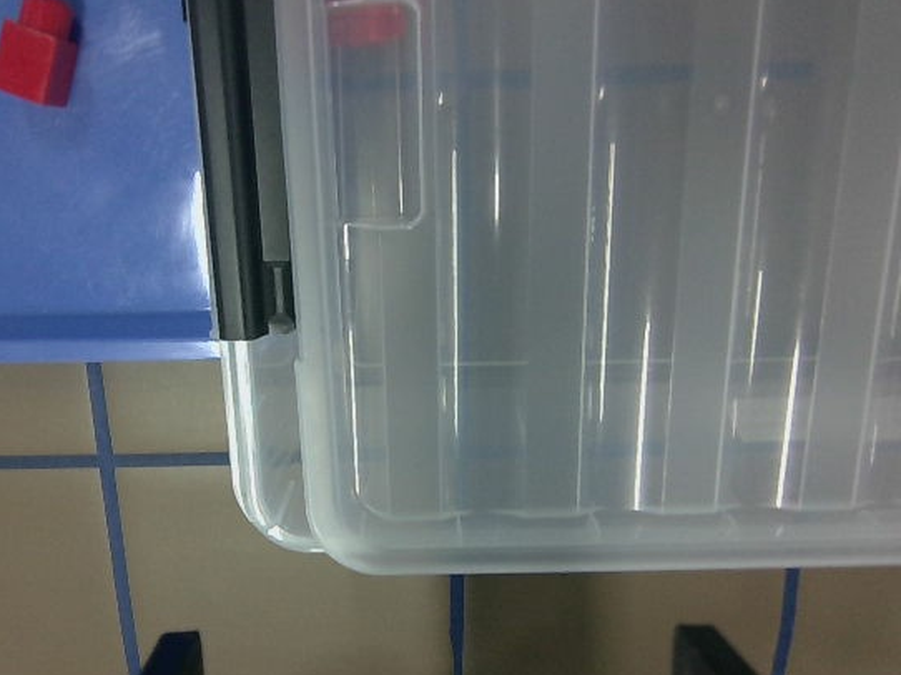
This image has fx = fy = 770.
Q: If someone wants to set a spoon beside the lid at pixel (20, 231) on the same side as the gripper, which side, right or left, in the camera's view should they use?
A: right
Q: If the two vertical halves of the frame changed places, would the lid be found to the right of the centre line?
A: yes
